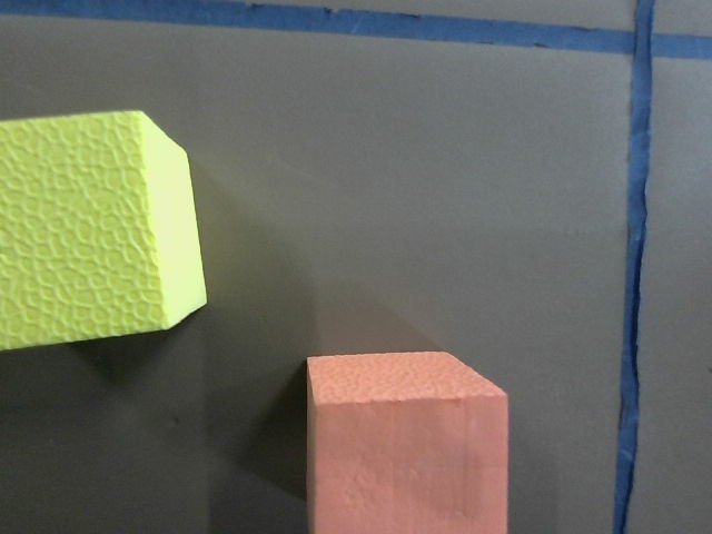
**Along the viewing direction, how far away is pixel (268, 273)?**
0.205 m.

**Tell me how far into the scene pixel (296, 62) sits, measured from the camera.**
0.201 m.

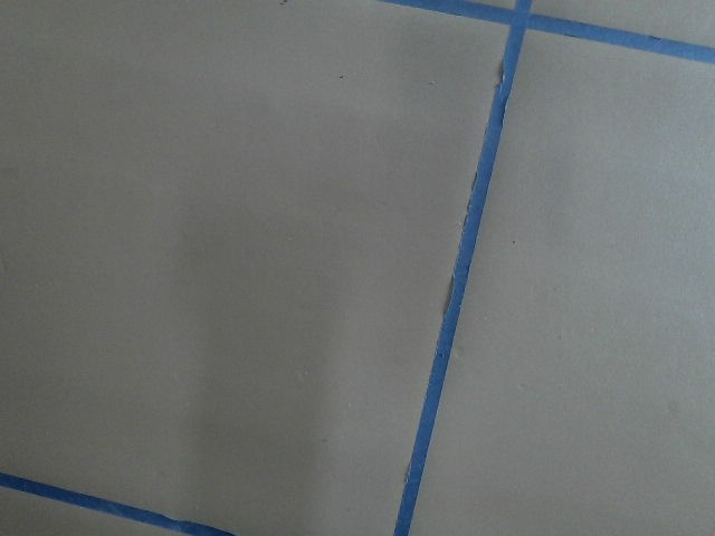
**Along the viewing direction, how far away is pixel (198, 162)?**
0.364 m.

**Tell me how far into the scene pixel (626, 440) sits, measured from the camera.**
0.354 m.

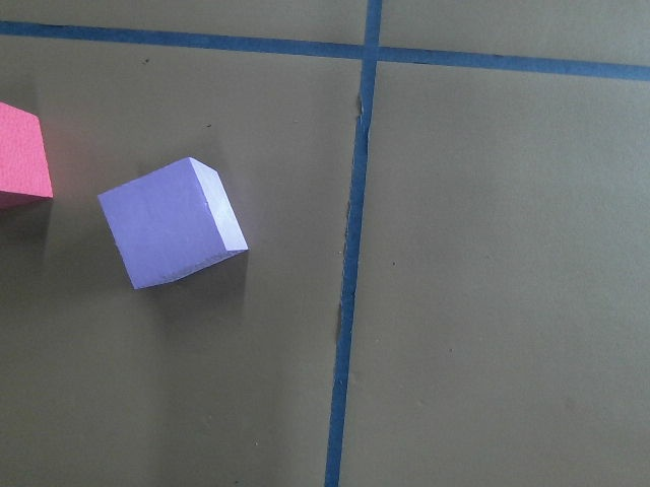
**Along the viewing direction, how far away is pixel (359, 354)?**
0.332 m.

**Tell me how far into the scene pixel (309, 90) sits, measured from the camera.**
0.332 m.

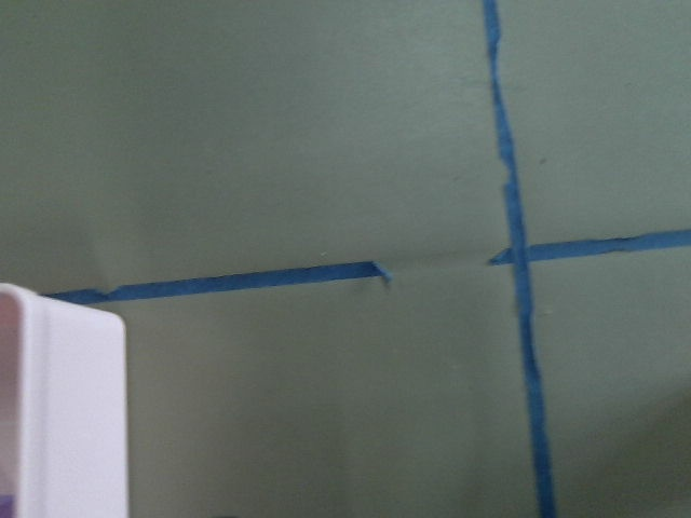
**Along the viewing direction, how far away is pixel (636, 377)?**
0.299 m.

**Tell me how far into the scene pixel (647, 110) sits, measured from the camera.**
0.319 m.

